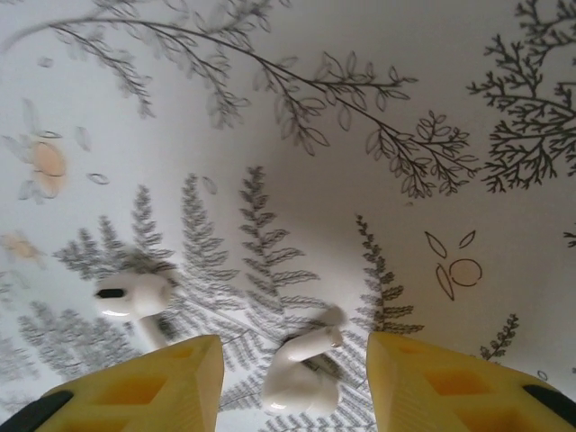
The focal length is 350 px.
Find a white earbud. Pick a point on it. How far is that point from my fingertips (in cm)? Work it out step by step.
Where the fingertips would meet: at (295, 349), depth ≈ 9.3 cm
White earbud: at (127, 296), depth ≈ 10.6 cm
Ahead = object depth - fingertip depth = 10.6 - 9.3 = 1.3 cm
Right of the fingertips ≈ -5.1 cm
Down from the fingertips ≈ -1.1 cm
Total distance = sqrt(ahead^2 + right^2 + down^2) = sqrt(1.3^2 + (-5.1)^2 + (-1.1)^2) = 5.4 cm
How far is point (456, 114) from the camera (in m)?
0.071
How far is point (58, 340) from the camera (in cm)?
14.8
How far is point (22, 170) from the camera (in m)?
0.117
